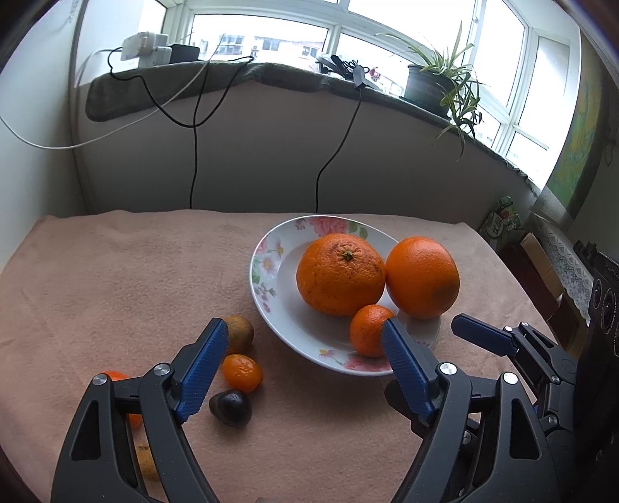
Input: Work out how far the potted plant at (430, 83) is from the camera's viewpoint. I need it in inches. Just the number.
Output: 15.3
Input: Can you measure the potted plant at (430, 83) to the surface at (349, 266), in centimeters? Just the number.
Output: 53.9
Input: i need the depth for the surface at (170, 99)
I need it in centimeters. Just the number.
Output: 24.2
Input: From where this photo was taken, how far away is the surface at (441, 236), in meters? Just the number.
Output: 0.365
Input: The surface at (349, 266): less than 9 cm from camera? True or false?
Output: false
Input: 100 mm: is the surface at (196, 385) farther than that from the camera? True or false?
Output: false
